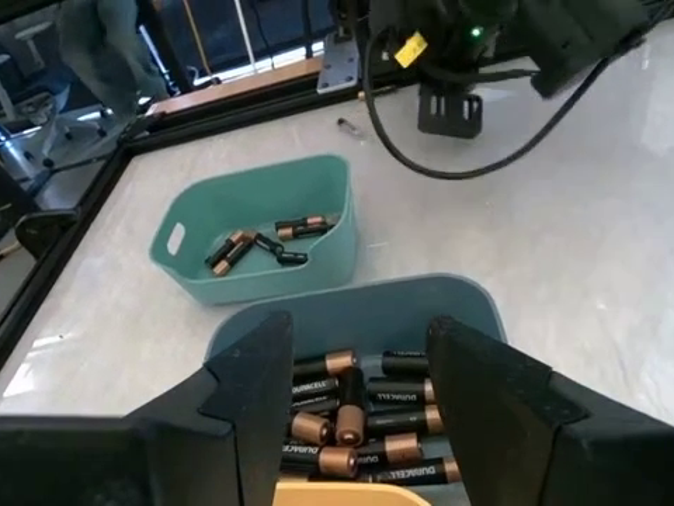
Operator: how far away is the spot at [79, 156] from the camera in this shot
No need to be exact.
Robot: about 306 cm
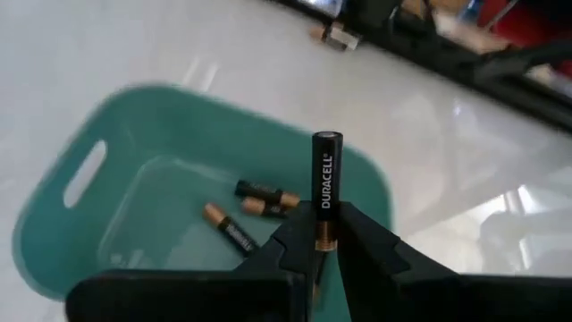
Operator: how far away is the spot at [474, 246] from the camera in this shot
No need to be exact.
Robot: about 25 cm
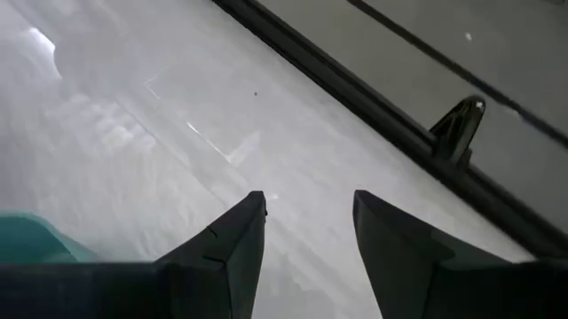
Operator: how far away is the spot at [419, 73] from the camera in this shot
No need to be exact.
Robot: about 130 cm
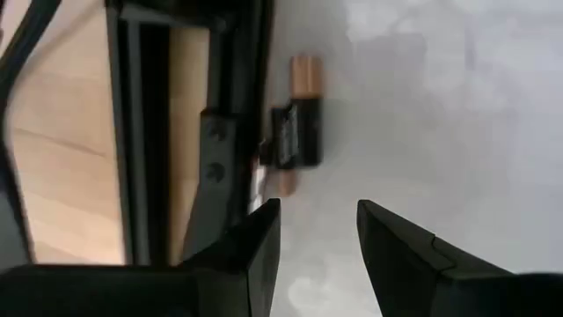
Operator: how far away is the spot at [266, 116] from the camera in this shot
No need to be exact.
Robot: about 14 cm
